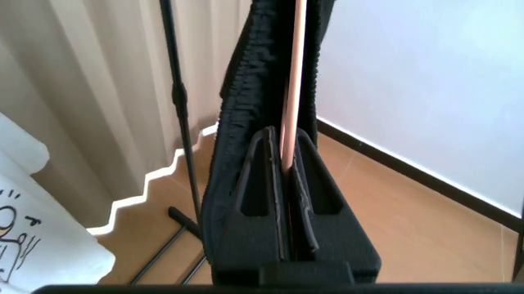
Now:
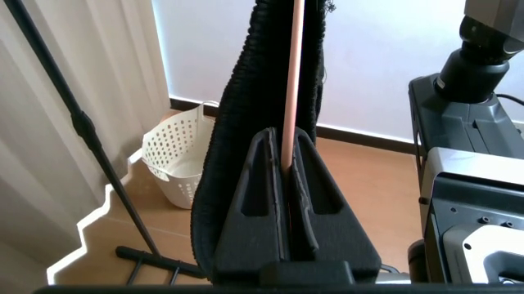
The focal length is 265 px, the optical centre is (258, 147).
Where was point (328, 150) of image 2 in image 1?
[397, 185]
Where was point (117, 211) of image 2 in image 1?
[180, 175]
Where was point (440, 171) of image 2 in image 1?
out of view
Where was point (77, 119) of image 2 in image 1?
[177, 89]
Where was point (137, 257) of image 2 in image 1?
[184, 222]
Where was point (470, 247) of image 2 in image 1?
out of view
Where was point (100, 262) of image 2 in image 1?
[153, 214]
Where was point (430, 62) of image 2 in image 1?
out of view
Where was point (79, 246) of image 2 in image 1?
[141, 194]
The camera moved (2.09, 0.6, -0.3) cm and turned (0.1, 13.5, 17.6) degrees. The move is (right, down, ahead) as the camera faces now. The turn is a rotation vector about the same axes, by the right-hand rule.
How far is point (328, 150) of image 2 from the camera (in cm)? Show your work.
Same point in image 1: (397, 185)
Lens distortion: small
With the camera's turn undone = (397, 185) rotated by (-0.1, -13.5, -17.6) degrees = (330, 151)
Parallax in x = 330 − 328 = 2 px, too small to triangulate
Depth by eye ≈ 165.3 cm
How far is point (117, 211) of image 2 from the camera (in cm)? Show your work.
Same point in image 1: (180, 175)
Lens distortion: small
With the camera's turn undone = (180, 175) rotated by (-0.1, -13.5, -17.6) degrees = (121, 213)
Parallax in x = 121 − 117 = 4 px, too small to triangulate
Depth by eye ≈ 129.3 cm
